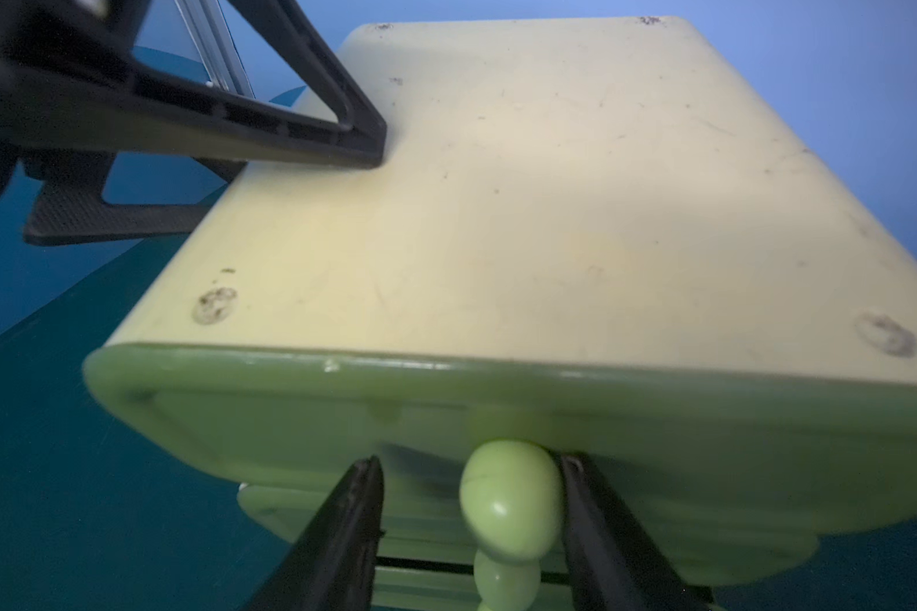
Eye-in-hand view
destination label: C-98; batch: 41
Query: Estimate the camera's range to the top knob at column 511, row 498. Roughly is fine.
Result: Its depth is about 8 centimetres.
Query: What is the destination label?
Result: The destination label is C-98.
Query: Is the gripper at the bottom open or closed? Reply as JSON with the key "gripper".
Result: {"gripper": "open"}
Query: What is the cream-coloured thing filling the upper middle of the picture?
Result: It is the scuffed, flat top of a small piece of furniture that looks like a drawer unit.
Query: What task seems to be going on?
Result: The gripper seems to be about to grasp a round green knob, probably to pull open a drawer.
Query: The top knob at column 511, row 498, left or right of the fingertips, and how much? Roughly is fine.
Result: 1 centimetre to the right.
